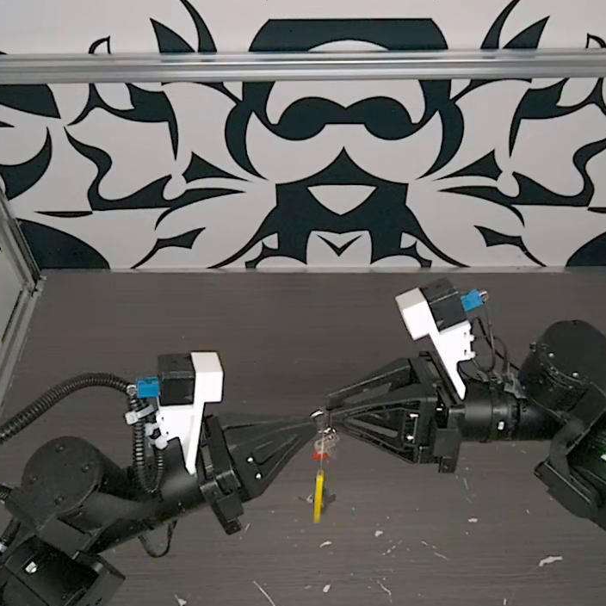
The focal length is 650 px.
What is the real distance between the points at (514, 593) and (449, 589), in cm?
8.4
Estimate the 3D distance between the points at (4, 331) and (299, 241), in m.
0.567
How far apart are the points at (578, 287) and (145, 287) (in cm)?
82.1
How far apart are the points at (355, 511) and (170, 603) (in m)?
0.279
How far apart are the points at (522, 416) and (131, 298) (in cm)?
89.8
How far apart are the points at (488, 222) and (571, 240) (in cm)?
16.8
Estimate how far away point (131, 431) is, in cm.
48.6
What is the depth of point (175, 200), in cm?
114.2
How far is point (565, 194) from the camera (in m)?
1.166
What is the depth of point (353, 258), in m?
1.254
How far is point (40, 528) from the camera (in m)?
0.438
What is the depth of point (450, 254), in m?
1.263
